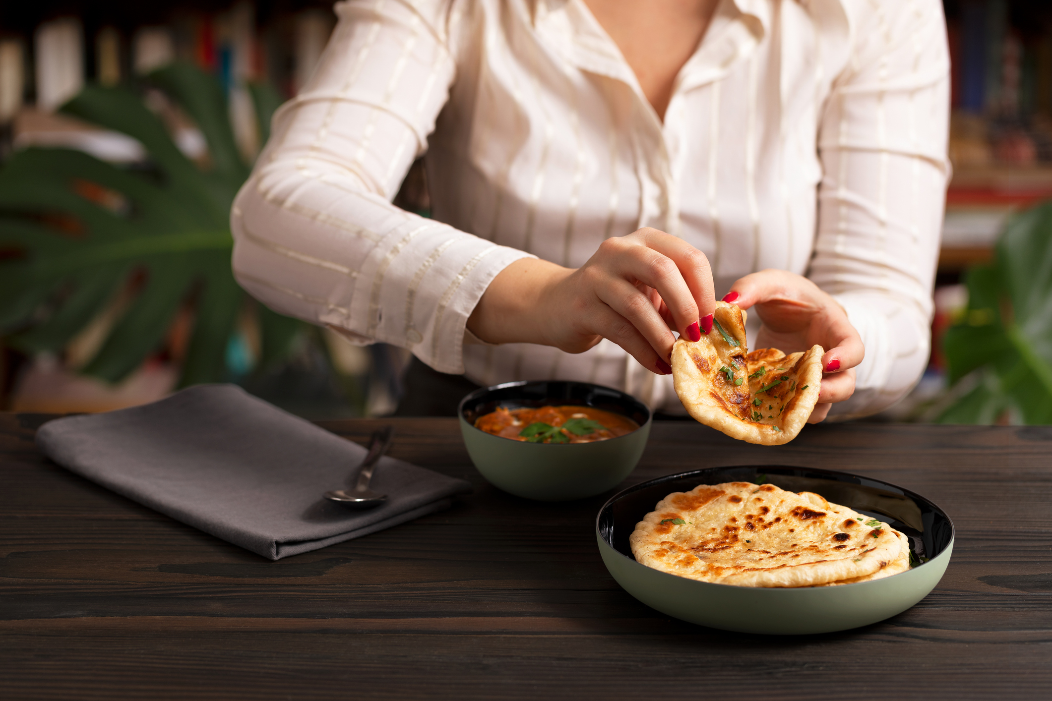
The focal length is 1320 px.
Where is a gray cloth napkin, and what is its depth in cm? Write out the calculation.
Position in the image: (239, 470)
Edges: (37, 432), (450, 504)
Size in pixels = √((450 - 37)² + (504 - 432)²) = 419 px
Real size ≈ 32.5 cm
Depth = focal length × real size / size in pixels = 1320 × 32.5 / 419 = 102.4 cm
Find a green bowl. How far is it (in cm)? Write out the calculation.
Position in the image: (781, 601)
Edges: (602, 554), (949, 557)
Size in pixels = √((949 - 602)² + (557 - 554)²) = 347 px
Real size ≈ 20.8 cm
Depth = focal length × real size / size in pixels = 1320 × 20.8 / 347 = 79.1 cm
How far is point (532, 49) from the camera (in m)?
1.30
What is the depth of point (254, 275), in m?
1.18
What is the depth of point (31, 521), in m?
0.95
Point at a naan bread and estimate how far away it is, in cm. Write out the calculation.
Position in the image: (764, 539)
Edges: (633, 531), (907, 548)
Size in pixels = √((907 - 633)² + (548 - 531)²) = 275 px
Real size ≈ 17.6 cm
Depth = focal length × real size / size in pixels = 1320 × 17.6 / 275 = 84.5 cm
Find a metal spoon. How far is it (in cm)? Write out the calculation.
Position in the image: (366, 475)
Edges: (351, 505), (390, 426)
Size in pixels = √((390 - 351)² + (505 - 426)²) = 88 px
Real size ≈ 6.6 cm
Depth = focal length × real size / size in pixels = 1320 × 6.6 / 88 = 99.0 cm
